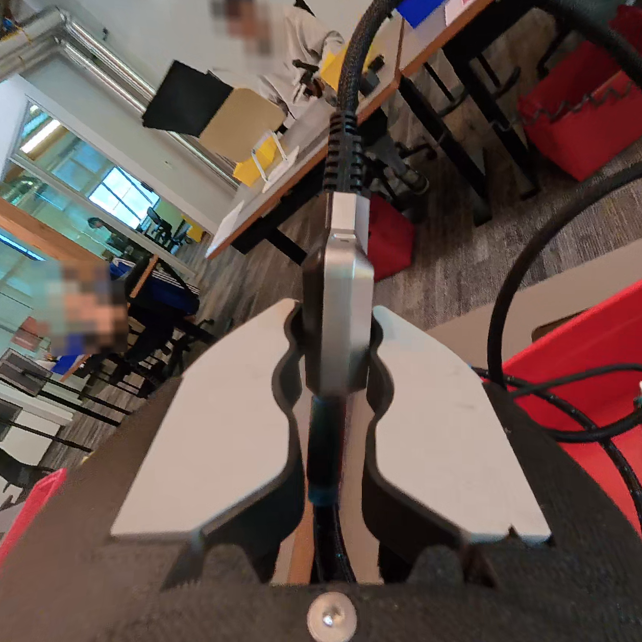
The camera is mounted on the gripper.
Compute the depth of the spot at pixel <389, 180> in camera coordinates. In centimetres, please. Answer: Approximately 261.9 cm
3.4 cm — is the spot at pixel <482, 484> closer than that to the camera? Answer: No
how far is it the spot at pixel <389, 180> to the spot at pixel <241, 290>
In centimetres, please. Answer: Approximately 186.5 cm
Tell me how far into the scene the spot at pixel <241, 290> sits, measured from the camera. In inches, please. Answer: Approximately 155.1 in
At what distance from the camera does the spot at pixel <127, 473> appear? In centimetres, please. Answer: Approximately 7.2 cm
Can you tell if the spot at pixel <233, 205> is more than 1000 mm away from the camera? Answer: Yes
